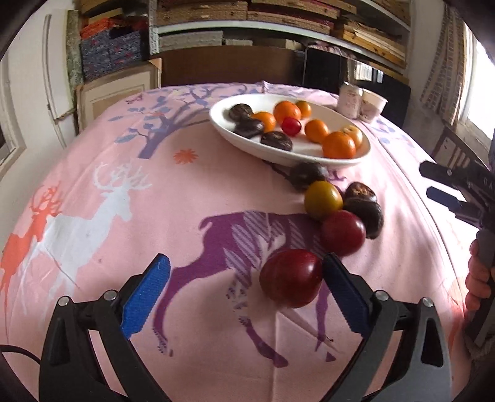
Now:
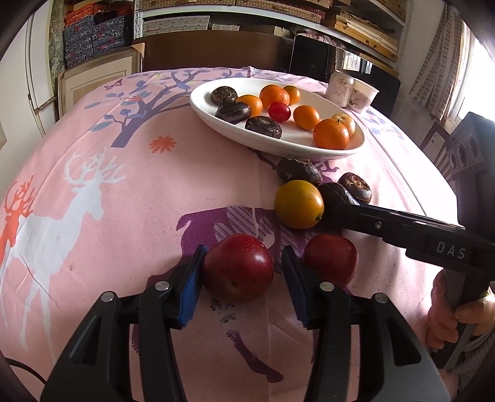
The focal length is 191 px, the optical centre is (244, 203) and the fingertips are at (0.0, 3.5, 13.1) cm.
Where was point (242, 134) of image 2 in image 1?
[257, 147]
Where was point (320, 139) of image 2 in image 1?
[328, 151]
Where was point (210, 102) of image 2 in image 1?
[228, 118]
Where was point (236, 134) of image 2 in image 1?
[252, 148]
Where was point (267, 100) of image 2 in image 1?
[280, 115]
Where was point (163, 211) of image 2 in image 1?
[186, 214]
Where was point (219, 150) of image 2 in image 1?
[237, 162]
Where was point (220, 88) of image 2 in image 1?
[237, 105]
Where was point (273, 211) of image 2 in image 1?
[285, 216]
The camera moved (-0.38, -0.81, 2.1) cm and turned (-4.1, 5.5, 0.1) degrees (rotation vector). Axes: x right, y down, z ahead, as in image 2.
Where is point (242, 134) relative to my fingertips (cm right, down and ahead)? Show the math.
In image 1: (257, 147)
Lens distortion: small
With the camera's turn undone = (257, 147) rotated by (4.1, -5.5, -0.1) degrees = (239, 132)
Disparity in x = 239 - 242 = -3 px, too small to triangulate
Depth by eye: about 16.3 cm
Right of the camera: about -0.2 cm
Down from the camera: about -6.2 cm
Offset = (right, down, depth) - fingertips = (-0.2, -6.2, 16.3) - (0.0, 3.5, 13.1) = (-0.2, -9.7, 3.2) cm
Between the fingers? no
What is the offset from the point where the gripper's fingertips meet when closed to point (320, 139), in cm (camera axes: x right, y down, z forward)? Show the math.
In image 1: (328, 151)
Lens distortion: too large to triangulate
Depth by eye: about 20.4 cm
Right of the camera: about 8.9 cm
Down from the camera: about -7.5 cm
Offset = (right, down, depth) - fingertips = (8.9, -7.5, 20.4) - (0.0, 3.5, 13.1) = (8.9, -11.0, 7.3) cm
Between the fingers? no
